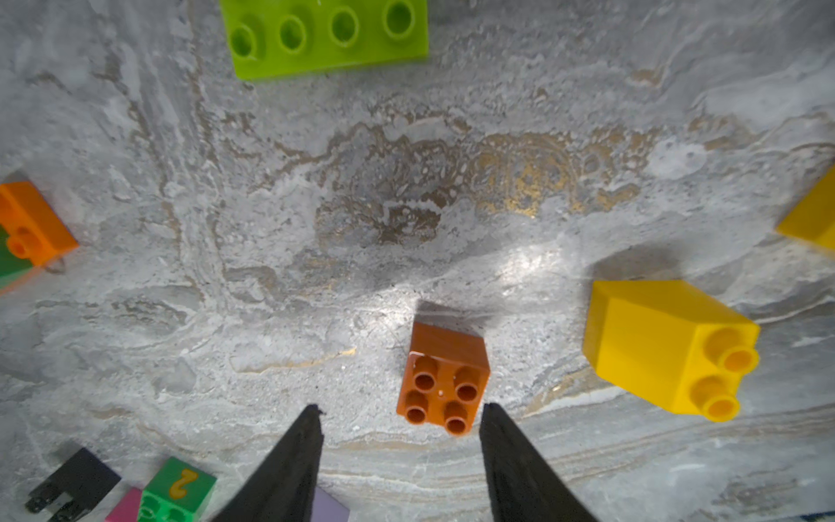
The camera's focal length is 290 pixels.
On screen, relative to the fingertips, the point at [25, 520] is lower.
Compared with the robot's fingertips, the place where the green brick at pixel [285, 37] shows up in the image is higher.
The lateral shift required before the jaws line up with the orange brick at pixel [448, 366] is 0.6 inches right.
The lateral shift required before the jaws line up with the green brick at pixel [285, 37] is 1.5 inches left.
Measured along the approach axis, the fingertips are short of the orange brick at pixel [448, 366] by 0.8 inches.
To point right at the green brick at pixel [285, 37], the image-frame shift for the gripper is up.
